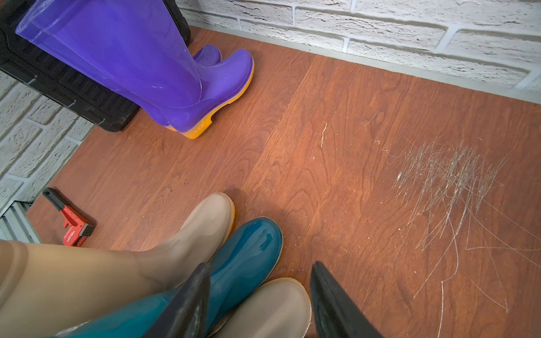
**Question:** For the outer teal boot seen at x=245, y=261, what's the left/right correction for the gripper in mm?
**Answer:** 25 mm left

**Question:** Along the gripper's forward direction, how far do the fingertips have left to the outer teal boot seen at x=245, y=261 in mm?
**Answer:** 130 mm

